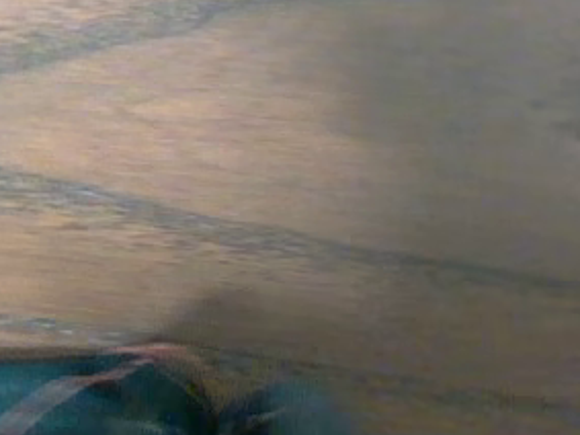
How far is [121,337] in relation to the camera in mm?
106

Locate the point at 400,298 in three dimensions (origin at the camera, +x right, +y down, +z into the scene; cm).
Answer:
(1.8, 1.3, 11.2)

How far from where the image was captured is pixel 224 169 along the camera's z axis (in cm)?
11.8

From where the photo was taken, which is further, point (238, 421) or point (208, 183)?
point (208, 183)

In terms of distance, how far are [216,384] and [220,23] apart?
0.07 meters

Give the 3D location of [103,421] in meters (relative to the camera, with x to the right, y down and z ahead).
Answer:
(-0.027, 0.030, 0.095)

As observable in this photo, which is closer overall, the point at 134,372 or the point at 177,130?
the point at 134,372

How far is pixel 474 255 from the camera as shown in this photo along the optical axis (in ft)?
0.38

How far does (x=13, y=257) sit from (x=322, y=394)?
5.6 cm

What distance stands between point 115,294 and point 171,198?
1.9 centimetres

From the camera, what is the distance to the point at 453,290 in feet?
0.37

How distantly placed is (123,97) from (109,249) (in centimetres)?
3.0

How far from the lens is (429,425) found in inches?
4.11

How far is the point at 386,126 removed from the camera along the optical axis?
12.3cm

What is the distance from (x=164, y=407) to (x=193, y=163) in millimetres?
43

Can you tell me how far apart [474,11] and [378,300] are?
6.3cm

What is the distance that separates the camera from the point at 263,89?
4.90 inches

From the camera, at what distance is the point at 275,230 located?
11.4 centimetres

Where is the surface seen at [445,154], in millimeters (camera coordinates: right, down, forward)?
(27, -11, 122)

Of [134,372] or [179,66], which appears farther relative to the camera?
[179,66]

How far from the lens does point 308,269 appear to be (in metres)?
0.11
